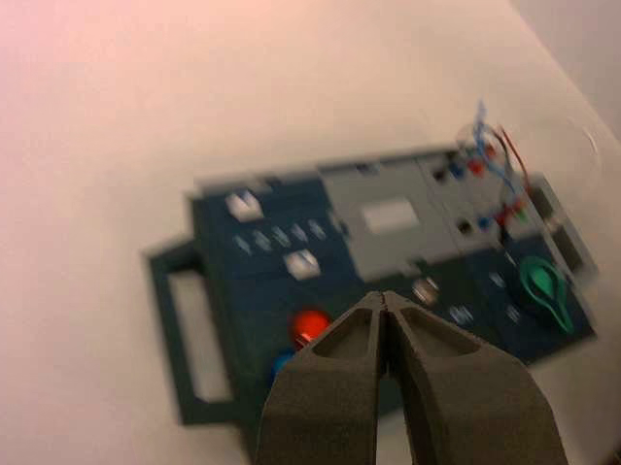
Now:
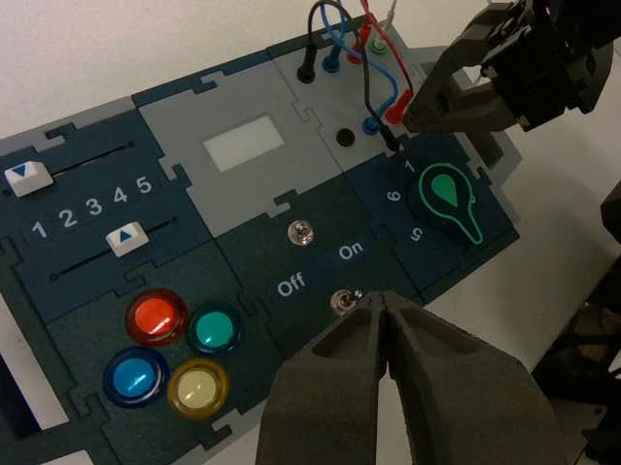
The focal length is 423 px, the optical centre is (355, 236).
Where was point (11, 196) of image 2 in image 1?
[233, 219]
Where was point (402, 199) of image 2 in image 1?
[504, 285]
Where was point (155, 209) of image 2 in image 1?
[323, 251]
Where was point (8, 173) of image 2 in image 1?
[238, 201]
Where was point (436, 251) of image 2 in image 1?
[528, 332]
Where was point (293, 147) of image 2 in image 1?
[424, 225]
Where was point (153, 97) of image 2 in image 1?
[332, 173]
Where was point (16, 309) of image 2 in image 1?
[218, 299]
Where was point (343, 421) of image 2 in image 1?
on the gripper
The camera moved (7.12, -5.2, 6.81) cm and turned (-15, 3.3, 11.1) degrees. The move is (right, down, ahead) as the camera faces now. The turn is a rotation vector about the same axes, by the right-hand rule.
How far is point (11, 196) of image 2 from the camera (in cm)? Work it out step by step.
In image 1: (233, 219)
Lens distortion: small
Without the rotation = (233, 219) rotated by (15, -3.3, -11.1) degrees = (189, 132)
Disparity in x = 189 − 11 = 178 px
Pixels from centre = 189 − 355 = -166 px
Depth = (focal length × move right − pixels from centre × move ahead) / disparity = (423 × 7.12 − (-166) × 6.81) / 178 = (3011.76 − (-1130.46)) / 178 = 4142.22 / 178 = 23.3 cm
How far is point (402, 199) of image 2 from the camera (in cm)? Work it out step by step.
In image 1: (504, 285)
Lens distortion: small
Without the rotation = (504, 285) rotated by (15, -3.3, -11.1) degrees = (475, 147)
Disparity in x = 475 − 402 = 73 px
Pixels from centre = 475 − 355 = 120 px
Depth = (focal length × move right − pixels from centre × move ahead) / disparity = (423 × 7.12 − 120 × 6.81) / 73 = (3011.76 − 817.2) / 73 = 2194.56 / 73 = 30.1 cm
